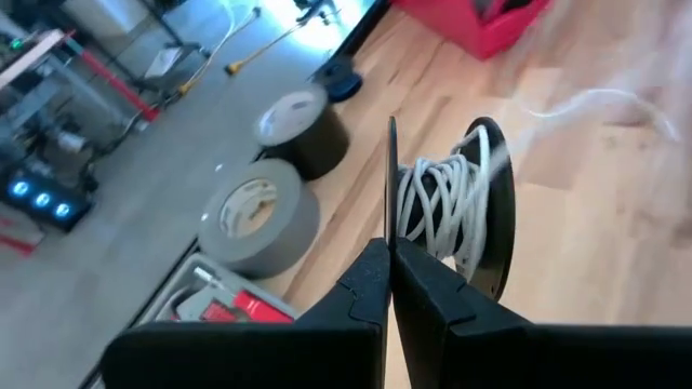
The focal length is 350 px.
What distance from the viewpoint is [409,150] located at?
0.420m

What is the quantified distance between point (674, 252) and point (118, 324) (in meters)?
2.026

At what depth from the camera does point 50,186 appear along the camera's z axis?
87.49 inches

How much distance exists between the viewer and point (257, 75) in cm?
256.8

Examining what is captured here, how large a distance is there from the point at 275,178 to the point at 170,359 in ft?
1.247

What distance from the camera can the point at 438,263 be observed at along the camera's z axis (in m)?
0.083

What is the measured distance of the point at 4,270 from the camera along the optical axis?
2.351 m

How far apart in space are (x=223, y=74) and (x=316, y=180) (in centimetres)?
272.4

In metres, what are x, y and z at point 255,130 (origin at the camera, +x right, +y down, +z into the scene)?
(-0.119, -0.086, 0.443)

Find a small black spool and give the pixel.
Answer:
[449,211]

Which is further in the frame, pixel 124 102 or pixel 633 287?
pixel 124 102

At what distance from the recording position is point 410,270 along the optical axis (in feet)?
0.261

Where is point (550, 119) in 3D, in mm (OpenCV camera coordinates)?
(213, -83, 366)

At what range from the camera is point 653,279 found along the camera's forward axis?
10.01 inches

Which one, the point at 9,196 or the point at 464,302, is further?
the point at 9,196

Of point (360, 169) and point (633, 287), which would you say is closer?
point (633, 287)

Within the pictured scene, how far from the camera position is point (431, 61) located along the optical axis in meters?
0.498

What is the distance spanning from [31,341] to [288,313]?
2.310 metres
